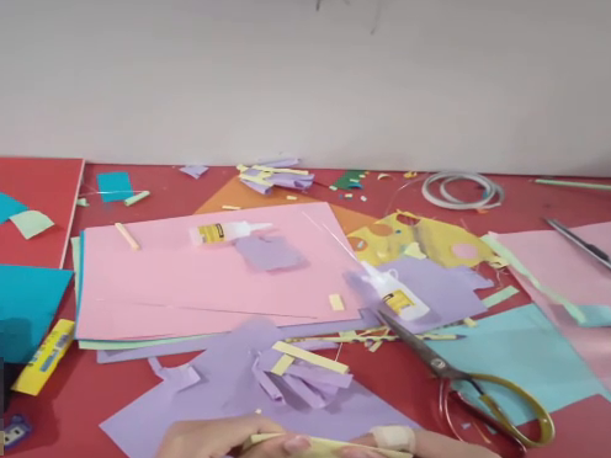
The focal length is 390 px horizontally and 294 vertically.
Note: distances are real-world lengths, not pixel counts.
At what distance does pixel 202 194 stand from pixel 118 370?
328mm

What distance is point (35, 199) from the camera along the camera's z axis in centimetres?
47.5

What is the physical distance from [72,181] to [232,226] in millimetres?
254

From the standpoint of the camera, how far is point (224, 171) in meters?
0.58

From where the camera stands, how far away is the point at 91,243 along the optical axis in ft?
1.46

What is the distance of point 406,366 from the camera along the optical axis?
0.38 meters

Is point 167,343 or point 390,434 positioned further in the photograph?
point 167,343

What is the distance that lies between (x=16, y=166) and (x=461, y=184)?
2.056 ft

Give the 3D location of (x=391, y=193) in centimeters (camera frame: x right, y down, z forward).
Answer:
(11.3, -6.0, 60.1)

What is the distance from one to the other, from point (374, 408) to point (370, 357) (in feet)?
0.22

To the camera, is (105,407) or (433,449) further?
(105,407)

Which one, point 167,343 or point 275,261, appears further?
point 275,261

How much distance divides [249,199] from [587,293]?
0.42 m

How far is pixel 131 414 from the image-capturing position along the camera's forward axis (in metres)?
0.29

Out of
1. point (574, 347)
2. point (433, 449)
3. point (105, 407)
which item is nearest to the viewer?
point (433, 449)

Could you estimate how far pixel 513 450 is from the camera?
336mm

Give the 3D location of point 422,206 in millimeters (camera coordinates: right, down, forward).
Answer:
(151, -34, 587)

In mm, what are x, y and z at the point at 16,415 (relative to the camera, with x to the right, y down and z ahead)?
(-258, 218, 269)

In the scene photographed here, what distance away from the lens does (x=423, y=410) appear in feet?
1.14

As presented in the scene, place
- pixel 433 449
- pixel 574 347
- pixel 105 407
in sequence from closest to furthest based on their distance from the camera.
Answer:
pixel 433 449
pixel 105 407
pixel 574 347

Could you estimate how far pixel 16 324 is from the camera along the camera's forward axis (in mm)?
336

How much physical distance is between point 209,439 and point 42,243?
386 mm

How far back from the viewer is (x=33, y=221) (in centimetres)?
44.4
